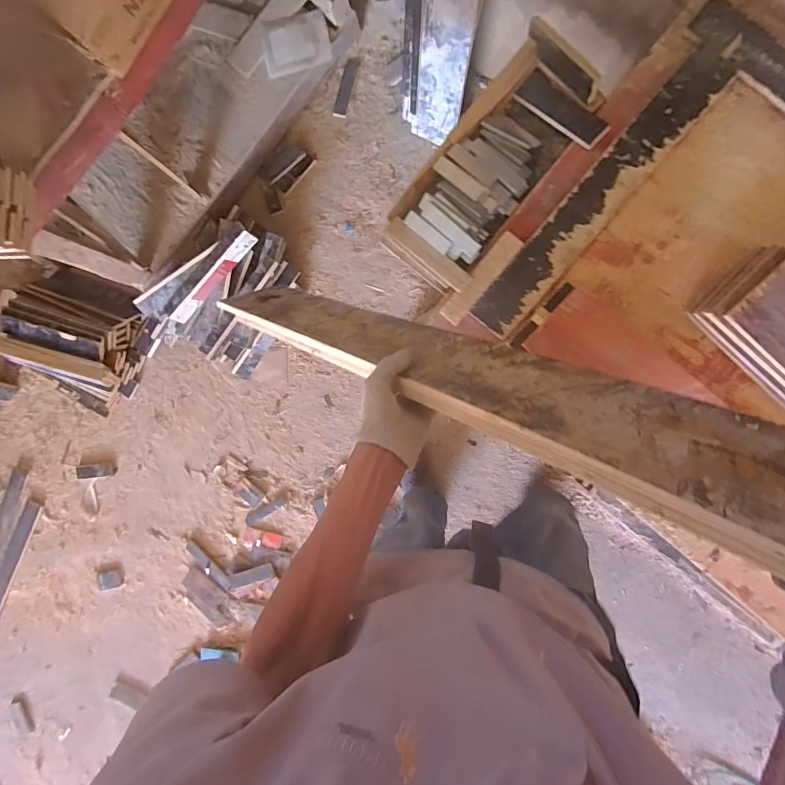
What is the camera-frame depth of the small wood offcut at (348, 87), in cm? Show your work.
Edge pixels: (354, 57), (338, 118)
Actual size across the view ≈ 21.5 cm
Size in the image = √((354 - 338)² + (118 - 57)²) = 63 px
Focal length ≈ 440 px
Distance from the camera = focal length · actual size / size in the image = 440 · 21.5 / 63 = 150.2 cm
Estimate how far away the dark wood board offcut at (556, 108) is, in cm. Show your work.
Edge pixels: (523, 81), (597, 140)
Actual size across the view ≈ 17.0 cm
Size in the image = √((597 - 523)² + (140 - 81)²) = 95 px
Distance from the camera = focal length · actual size / size in the image = 440 · 17.0 / 95 = 78.7 cm
